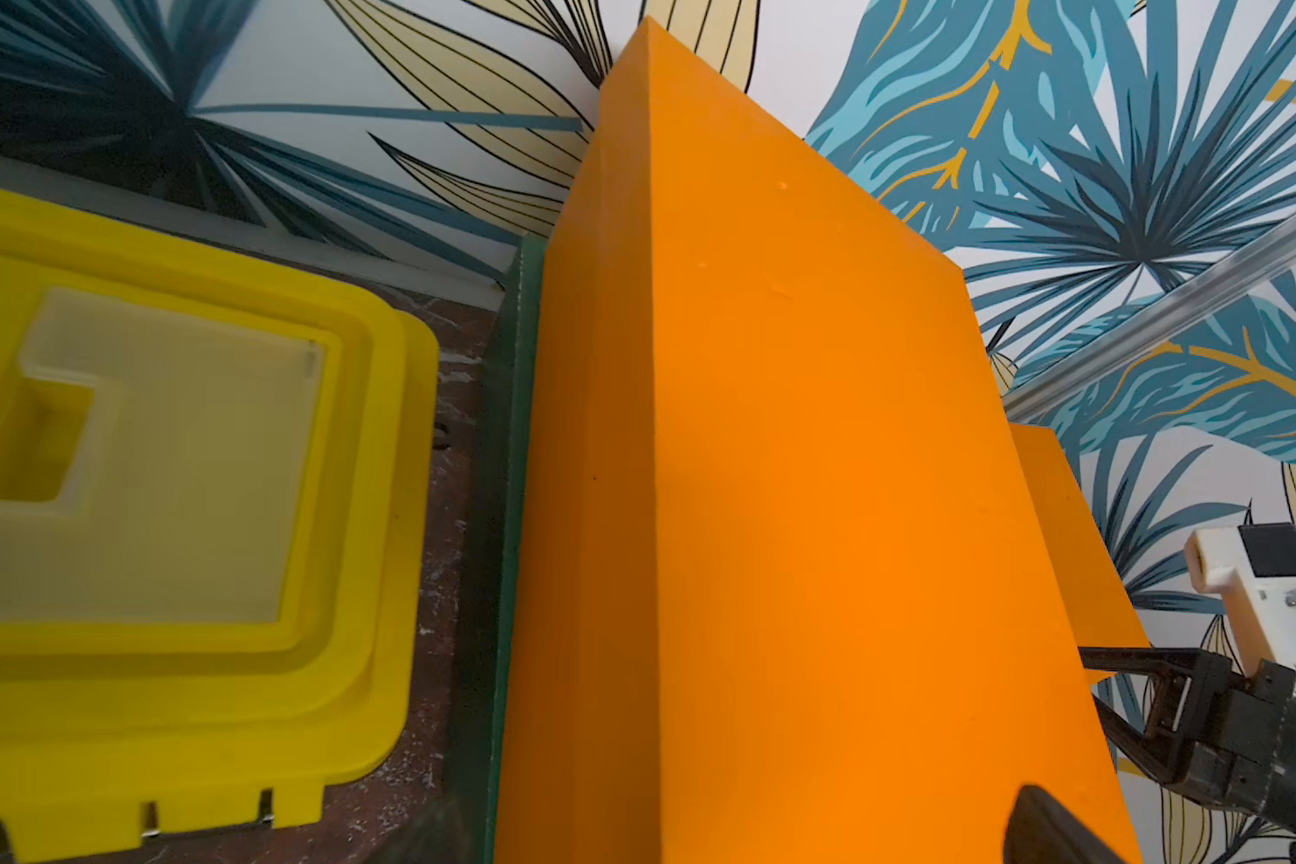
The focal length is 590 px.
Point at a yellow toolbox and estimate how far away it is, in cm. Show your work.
Position in the image: (170, 407)
Endpoints: (168, 236), (168, 832)
Size in the image = 832 − 236 = 596 px
Real size ≈ 17.2 cm
Distance = focal length × real size ÷ size in the image = 590 × 17.2 ÷ 596 = 17.0 cm
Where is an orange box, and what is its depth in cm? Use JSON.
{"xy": [798, 690], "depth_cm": 19.0}
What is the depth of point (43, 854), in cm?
16.0
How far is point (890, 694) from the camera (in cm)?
21.4
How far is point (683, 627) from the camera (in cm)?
17.3
